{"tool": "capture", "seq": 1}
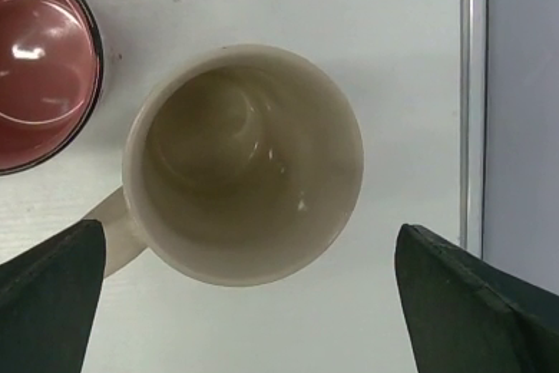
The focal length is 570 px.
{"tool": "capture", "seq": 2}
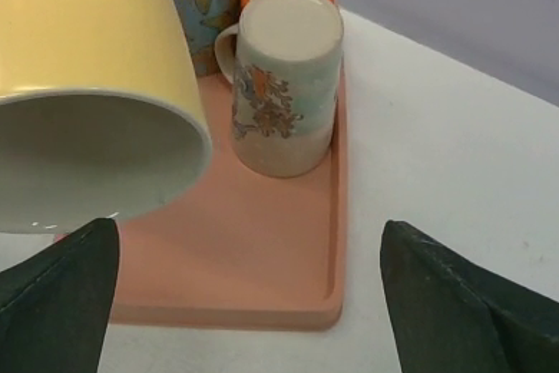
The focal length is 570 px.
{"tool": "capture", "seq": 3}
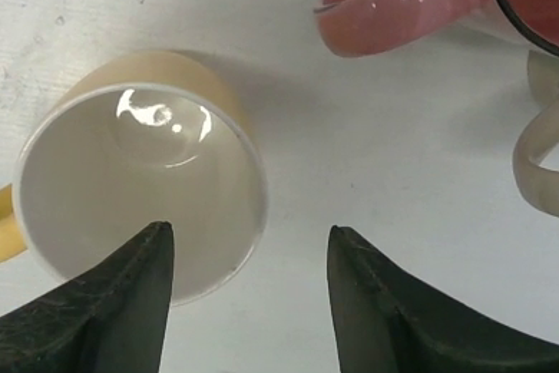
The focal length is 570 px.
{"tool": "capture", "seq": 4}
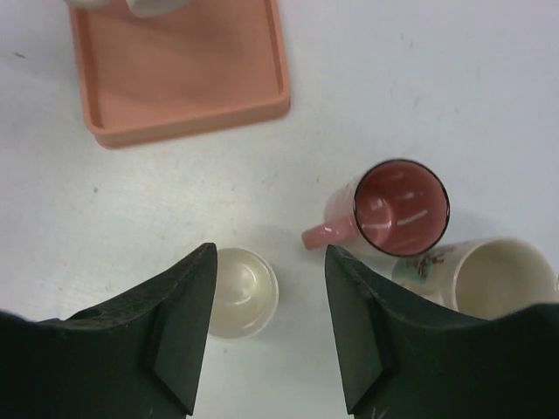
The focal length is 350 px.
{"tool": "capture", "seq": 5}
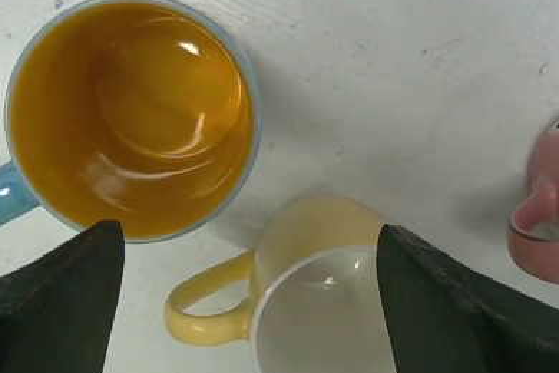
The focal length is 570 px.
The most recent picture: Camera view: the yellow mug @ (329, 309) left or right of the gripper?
Right.
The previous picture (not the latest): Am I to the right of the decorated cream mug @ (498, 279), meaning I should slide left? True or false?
False.
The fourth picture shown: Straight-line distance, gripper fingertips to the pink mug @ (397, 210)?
27.7 centimeters.
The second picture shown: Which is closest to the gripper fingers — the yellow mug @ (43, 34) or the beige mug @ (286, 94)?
The yellow mug.
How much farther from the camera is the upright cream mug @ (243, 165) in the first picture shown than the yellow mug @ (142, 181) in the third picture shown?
7.5 centimeters.
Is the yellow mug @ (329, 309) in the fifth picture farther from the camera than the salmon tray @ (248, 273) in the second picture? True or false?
False.
